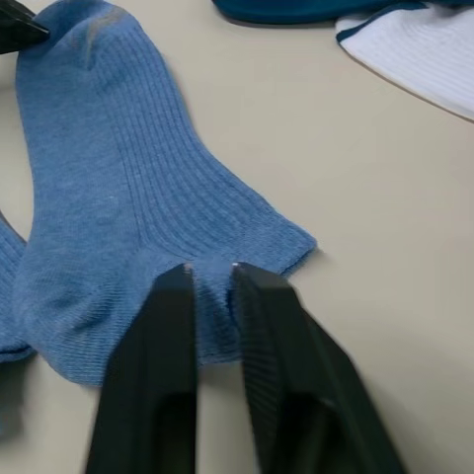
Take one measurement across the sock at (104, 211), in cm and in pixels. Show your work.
True span ≈ 9.0 cm
Endpoints: (15, 284), (197, 138)
Apparent span = sqrt((197 - 15)^2 + (284 - 138)^2) = 233 px
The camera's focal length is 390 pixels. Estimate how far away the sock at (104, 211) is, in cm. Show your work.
Depth = focal length * true span / apparent span = 390 * 9.0 / 233 = 15.1 cm
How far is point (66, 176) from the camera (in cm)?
16.8
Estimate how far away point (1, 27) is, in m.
0.203
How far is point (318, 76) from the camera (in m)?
0.176
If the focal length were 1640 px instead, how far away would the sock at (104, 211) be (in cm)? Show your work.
Depth = focal length * true span / apparent span = 1640 * 9.0 / 233 = 63.3 cm
